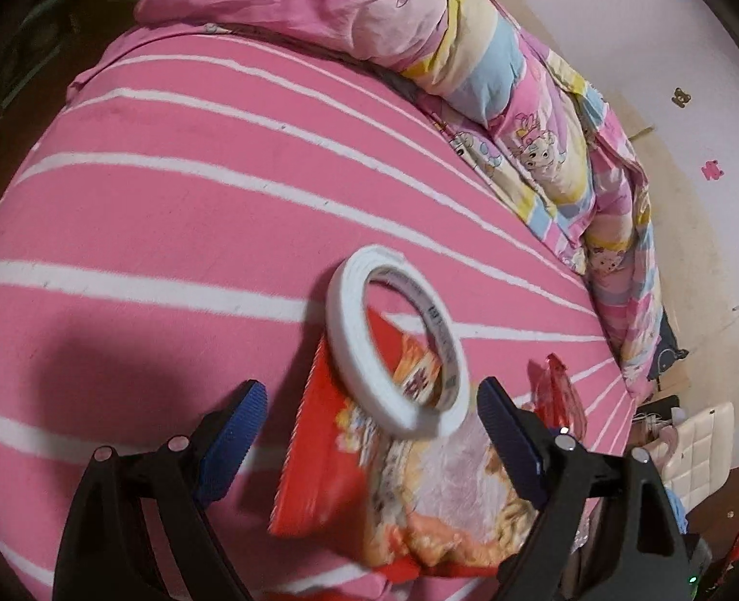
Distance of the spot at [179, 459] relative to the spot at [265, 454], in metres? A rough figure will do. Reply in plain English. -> The spot at [265, 454] and the spot at [179, 459] sit about 0.05 m from each other.
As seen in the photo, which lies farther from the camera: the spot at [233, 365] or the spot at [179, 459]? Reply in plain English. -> Comparing how far the spot at [233, 365] and the spot at [179, 459] are from the camera, the farther is the spot at [233, 365].
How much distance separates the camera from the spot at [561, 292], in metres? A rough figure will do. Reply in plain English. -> Measured from the camera, the spot at [561, 292] is 0.45 m away.
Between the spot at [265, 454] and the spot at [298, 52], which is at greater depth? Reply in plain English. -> In terms of distance to the camera, between the spot at [265, 454] and the spot at [298, 52] the larger belongs to the spot at [298, 52].
